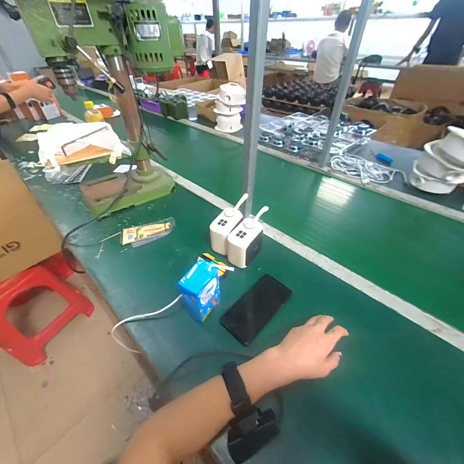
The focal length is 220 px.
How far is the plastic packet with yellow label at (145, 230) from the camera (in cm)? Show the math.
Edges: (121, 239), (174, 226)
Real size ≈ 15.3 cm
Size in pixels = √((174 - 121)² + (239 - 226)²) = 55 px
Distance from the camera = focal length × real size / size in pixels = 220 × 15.3 / 55 = 61.2 cm
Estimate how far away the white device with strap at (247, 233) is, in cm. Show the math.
Edges: (267, 206), (234, 266)
Real size ≈ 16.3 cm
Size in pixels = √((267 - 234)² + (266 - 206)²) = 68 px
Distance from the camera = focal length × real size / size in pixels = 220 × 16.3 / 68 = 52.7 cm
